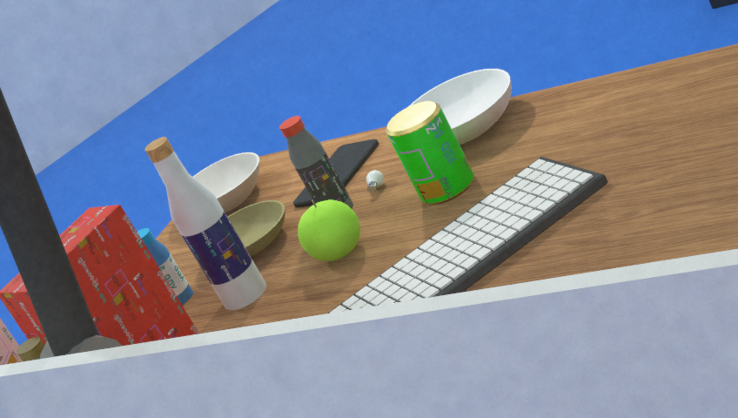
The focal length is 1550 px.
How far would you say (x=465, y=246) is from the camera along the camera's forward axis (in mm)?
1760

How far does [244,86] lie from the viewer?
208.36 inches

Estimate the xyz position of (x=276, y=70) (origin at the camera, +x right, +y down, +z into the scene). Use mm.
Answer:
(-315, -469, 5278)

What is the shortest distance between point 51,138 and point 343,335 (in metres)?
4.391

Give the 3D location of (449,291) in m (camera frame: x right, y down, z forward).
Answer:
(0.088, 0.090, 1.698)

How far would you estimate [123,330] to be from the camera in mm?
1815

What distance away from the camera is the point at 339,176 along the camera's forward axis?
2.119 metres

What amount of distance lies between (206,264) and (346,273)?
0.575 ft

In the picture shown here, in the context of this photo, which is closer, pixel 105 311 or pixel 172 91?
pixel 105 311

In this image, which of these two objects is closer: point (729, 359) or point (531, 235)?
point (729, 359)

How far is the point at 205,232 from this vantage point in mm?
1883

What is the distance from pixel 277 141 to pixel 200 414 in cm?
329.1

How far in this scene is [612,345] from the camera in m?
1.191

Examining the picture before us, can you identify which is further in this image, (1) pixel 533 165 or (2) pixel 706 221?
(1) pixel 533 165

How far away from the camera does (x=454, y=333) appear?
124.9cm

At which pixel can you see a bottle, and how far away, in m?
[312, 164], 1.990 m

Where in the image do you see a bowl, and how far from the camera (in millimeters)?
(231, 178), 2282 millimeters

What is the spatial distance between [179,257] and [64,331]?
59.9 cm

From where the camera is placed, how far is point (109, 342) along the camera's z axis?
157.7cm
